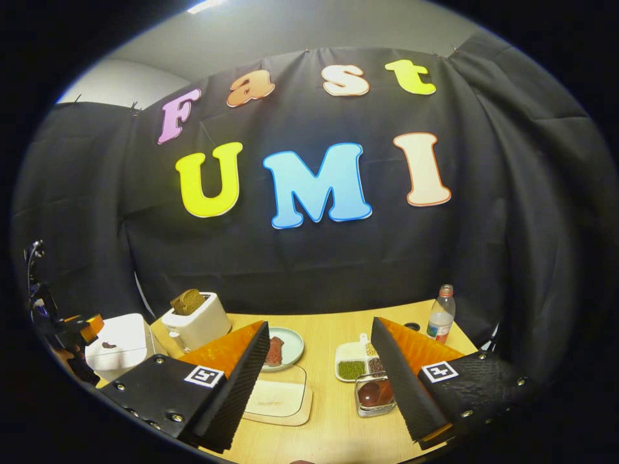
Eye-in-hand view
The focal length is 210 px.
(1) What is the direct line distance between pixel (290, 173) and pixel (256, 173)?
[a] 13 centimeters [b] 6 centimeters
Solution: a
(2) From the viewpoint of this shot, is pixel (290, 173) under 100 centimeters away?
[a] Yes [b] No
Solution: a
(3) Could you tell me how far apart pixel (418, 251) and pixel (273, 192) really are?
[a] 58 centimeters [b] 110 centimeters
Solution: a
